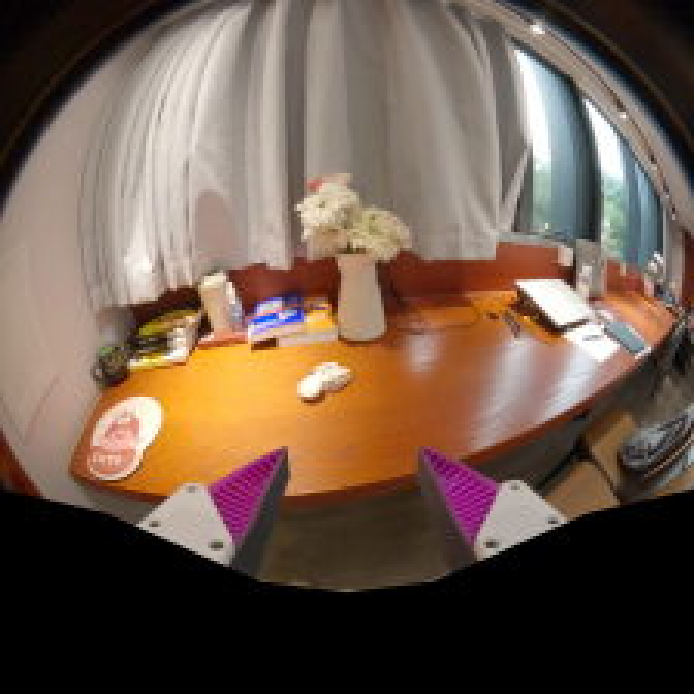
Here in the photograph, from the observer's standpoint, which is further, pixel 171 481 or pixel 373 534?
pixel 373 534

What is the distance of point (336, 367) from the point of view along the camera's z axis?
0.54 meters

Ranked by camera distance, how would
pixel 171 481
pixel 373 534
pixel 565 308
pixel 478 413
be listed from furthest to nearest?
pixel 373 534
pixel 565 308
pixel 478 413
pixel 171 481

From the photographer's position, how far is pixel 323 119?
0.48m

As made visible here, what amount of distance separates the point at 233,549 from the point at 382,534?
3.759 ft

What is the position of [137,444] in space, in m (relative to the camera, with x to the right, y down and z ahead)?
(-0.412, 0.194, 0.381)

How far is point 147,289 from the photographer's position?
498 mm

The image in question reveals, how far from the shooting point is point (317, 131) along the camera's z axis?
0.50m

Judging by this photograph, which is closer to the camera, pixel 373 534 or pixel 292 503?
pixel 292 503

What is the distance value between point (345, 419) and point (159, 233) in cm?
58.6

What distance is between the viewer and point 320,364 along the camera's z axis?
599 millimetres

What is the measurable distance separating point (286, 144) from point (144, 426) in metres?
0.70

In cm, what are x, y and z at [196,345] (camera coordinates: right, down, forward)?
(-43.0, -0.2, 69.0)

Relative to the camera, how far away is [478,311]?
793 millimetres

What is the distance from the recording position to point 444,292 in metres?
0.91

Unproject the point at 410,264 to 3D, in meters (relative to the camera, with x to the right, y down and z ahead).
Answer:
(0.203, -0.262, 0.833)

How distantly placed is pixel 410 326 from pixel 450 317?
145mm

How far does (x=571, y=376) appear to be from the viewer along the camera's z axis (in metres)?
0.49

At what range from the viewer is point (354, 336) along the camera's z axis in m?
0.66

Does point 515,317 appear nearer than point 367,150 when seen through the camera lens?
No

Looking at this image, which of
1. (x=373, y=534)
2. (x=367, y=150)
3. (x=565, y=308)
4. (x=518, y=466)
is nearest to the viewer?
(x=367, y=150)

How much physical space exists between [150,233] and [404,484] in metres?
0.72

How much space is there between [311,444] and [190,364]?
421 mm
